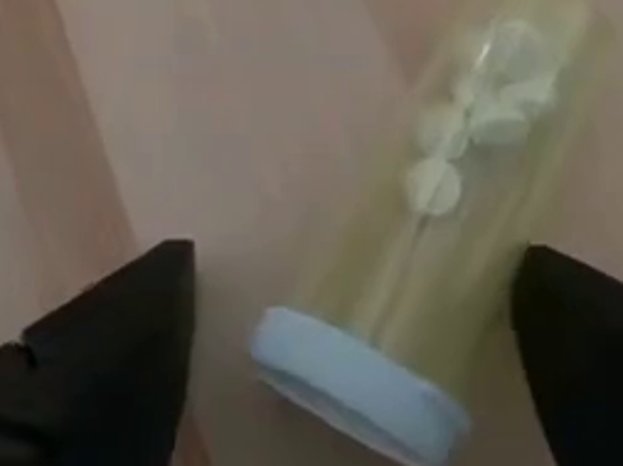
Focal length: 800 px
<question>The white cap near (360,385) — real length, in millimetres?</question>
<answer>About 28 mm.</answer>
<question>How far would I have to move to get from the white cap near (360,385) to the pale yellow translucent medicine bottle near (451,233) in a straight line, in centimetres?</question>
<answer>About 2.6 cm.</answer>
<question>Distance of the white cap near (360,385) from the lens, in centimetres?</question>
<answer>About 9.5 cm.</answer>
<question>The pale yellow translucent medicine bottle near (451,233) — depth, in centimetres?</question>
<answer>About 10.9 cm.</answer>
